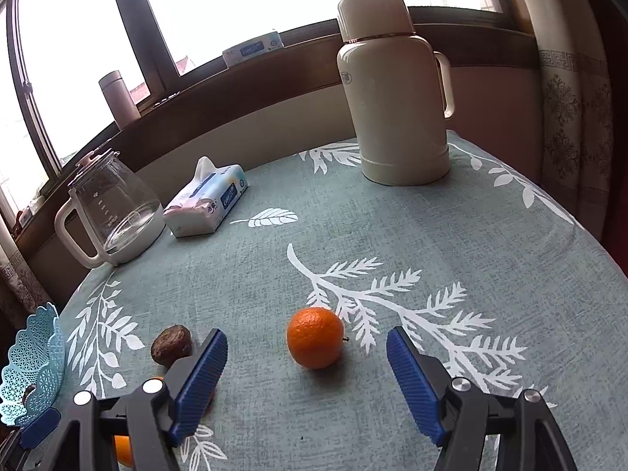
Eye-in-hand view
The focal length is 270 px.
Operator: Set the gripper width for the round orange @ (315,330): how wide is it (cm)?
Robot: 3.4
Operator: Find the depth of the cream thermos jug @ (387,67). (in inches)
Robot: 8.6
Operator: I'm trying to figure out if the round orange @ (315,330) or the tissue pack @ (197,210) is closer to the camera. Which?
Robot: round orange
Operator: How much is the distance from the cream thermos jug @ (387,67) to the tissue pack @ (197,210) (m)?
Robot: 0.297
